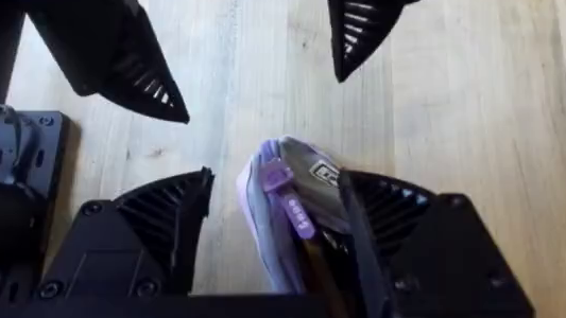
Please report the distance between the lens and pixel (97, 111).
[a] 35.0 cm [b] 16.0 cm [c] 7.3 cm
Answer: [a] 35.0 cm
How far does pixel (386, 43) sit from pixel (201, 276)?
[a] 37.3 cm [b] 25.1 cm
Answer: [b] 25.1 cm
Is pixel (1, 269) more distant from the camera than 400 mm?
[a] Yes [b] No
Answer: [b] No
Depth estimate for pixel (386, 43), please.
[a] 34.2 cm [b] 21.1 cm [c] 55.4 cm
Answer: [a] 34.2 cm
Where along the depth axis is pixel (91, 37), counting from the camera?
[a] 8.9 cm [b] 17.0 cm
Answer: [b] 17.0 cm
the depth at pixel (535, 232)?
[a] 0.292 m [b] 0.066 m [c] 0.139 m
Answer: [a] 0.292 m
